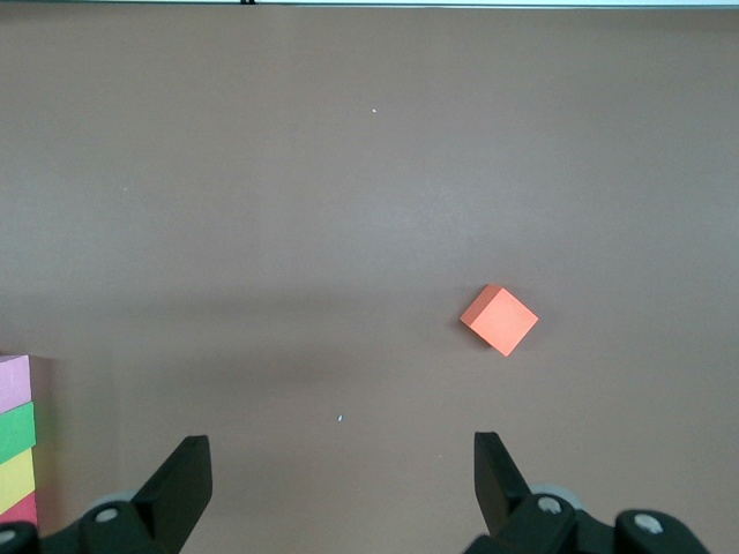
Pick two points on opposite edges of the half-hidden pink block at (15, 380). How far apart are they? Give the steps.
Real span ≈ 6.3 cm
Edge pixels: (15, 357), (15, 406)
Apparent span = 406 - 357 = 49 px
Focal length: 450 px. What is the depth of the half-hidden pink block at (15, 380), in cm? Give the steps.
Distance = focal length * real span / apparent span = 450 * 6.3 / 49 = 57.9 cm
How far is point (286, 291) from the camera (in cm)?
58.9
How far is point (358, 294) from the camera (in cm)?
59.2
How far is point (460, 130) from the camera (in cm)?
58.1
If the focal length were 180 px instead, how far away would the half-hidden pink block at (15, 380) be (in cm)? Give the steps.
Distance = focal length * real span / apparent span = 180 * 6.3 / 49 = 23.1 cm
